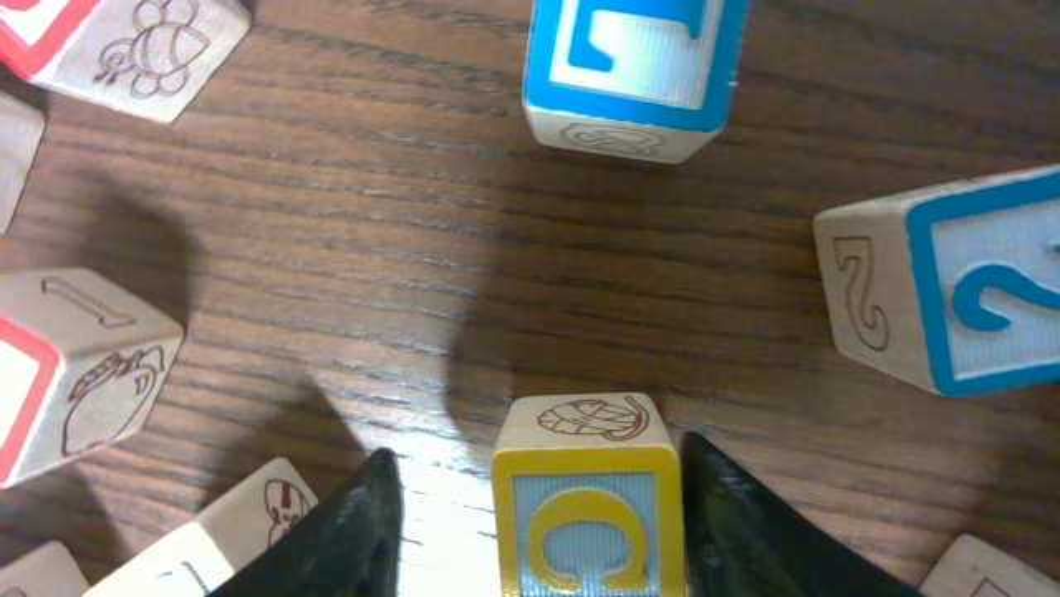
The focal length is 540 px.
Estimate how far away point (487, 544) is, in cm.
11.9
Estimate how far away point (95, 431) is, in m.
0.11
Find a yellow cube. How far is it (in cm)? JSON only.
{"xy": [587, 466], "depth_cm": 8.2}
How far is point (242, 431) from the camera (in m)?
0.12
